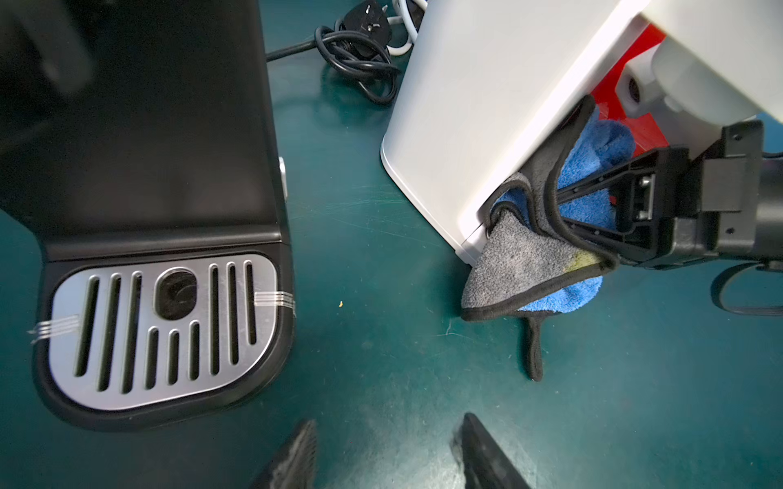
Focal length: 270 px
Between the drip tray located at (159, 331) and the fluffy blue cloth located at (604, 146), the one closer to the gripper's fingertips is the drip tray.
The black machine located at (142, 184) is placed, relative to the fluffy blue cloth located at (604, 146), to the left in this shot.
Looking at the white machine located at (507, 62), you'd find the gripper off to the left in this shot.
